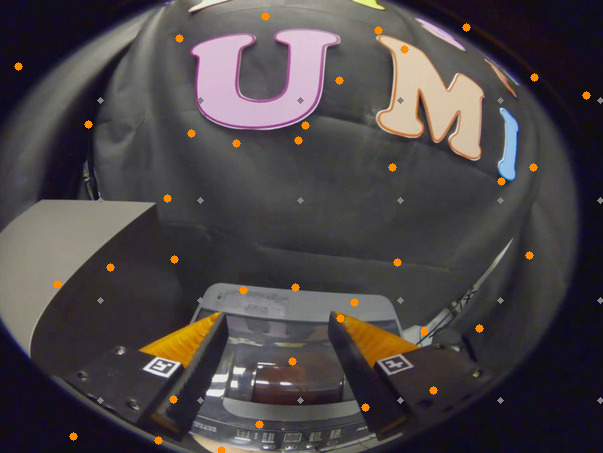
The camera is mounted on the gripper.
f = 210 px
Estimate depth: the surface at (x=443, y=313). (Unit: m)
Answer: 0.648
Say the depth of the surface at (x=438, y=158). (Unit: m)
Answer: 0.341
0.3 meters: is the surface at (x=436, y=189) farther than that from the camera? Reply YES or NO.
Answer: YES
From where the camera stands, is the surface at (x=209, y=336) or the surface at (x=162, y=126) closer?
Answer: surface at (x=209, y=336)
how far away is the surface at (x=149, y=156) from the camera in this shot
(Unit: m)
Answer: 0.344
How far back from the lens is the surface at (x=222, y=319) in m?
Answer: 0.130
